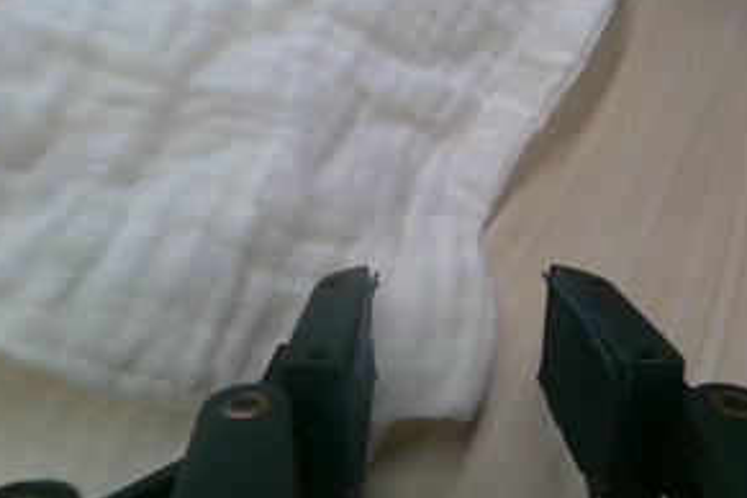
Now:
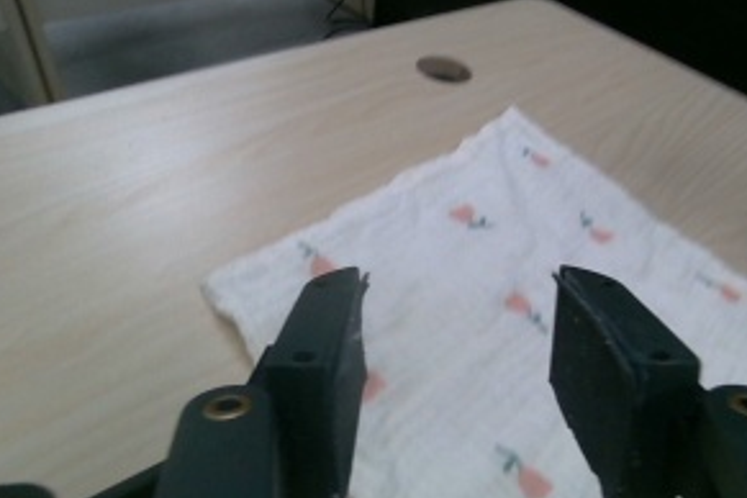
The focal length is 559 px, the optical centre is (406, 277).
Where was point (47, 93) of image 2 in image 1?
out of view
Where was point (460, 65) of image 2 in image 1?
out of view
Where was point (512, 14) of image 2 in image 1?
out of view
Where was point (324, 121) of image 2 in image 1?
out of view
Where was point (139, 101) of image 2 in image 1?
out of view
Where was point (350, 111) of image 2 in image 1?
out of view
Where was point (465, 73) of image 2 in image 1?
out of view
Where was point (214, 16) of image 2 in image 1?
out of view
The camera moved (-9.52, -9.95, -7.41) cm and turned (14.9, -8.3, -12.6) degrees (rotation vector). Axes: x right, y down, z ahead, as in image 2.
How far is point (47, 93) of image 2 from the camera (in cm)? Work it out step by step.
In image 1: out of view, so can't triangulate
Depth by eye ≈ 130.8 cm
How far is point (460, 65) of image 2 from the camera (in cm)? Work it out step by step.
In image 1: out of view, so can't triangulate
Depth by eye ≈ 49.1 cm
